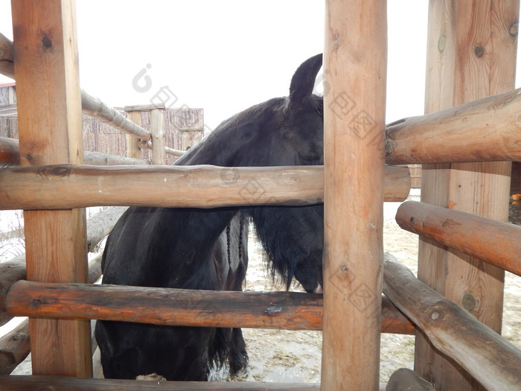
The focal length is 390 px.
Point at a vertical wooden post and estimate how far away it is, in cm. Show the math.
Location: (157, 136)
Edges: (156, 109), (158, 164)
Apparent size = √((158 − 156)² + (164 − 109)²) = 55 px
True size ≈ 49.5 cm
Depth = focal length × true size / apparent size = 390 × 49.5 / 55 = 351.0 cm
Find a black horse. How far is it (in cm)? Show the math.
Location: (216, 240)
Edges: (124, 376), (321, 54)
Apparent size = √((321 − 124)² + (376 − 54)²) = 377 px
True size ≈ 134.9 cm
Depth = focal length × true size / apparent size = 390 × 134.9 / 377 = 139.6 cm
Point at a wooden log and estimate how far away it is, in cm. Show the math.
Location: (176, 307)
Edges: (10, 299), (408, 322)
Apparent size = √((408 − 10)² + (322 − 299)²) = 399 px
True size ≈ 113.7 cm
Depth = focal length × true size / apparent size = 390 × 113.7 / 399 = 111.1 cm
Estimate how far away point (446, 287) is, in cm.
104.6
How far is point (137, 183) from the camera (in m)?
1.077
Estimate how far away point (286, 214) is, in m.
1.301
